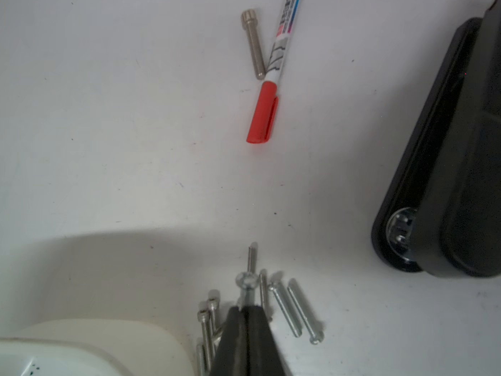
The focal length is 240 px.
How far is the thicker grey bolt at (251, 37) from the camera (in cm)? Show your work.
Actual size ≈ 5.5 cm
Opposite edges: (247, 9), (259, 80)
Apparent size = √((259 - 247)² + (80 - 9)²) = 72 px
Depth = focal length × actual size / apparent size = 240 × 5.5 / 72 = 18.3 cm
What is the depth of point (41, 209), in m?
0.202
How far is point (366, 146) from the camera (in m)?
0.159
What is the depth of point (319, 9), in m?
0.181
